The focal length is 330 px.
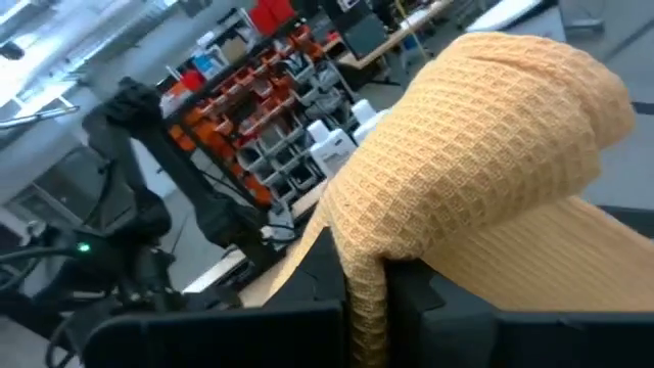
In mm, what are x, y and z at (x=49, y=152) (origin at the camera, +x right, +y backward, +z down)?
(-3663, -4298, -445)

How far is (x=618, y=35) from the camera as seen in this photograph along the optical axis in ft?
6.686

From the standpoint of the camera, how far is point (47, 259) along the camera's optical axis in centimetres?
32.1

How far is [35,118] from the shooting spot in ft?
13.600

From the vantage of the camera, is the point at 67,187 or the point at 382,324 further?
the point at 67,187

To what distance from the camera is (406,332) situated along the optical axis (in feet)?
0.216

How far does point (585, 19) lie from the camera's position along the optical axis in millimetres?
2349

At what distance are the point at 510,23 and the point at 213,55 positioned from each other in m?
1.682

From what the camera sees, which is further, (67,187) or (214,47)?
(67,187)

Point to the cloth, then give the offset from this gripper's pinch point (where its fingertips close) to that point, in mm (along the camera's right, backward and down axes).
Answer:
[480,165], offset (26, 30, -24)

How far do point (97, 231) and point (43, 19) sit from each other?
5.085m

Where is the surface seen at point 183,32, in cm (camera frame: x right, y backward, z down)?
(-185.7, -419.2, -196.8)

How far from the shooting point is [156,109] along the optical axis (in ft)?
1.885

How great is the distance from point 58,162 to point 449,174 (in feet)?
18.263

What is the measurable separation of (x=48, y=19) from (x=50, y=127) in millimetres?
1283

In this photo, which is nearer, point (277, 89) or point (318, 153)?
point (318, 153)

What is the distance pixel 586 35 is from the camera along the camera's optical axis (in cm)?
225.5

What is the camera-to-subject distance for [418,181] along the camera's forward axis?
0.079 meters
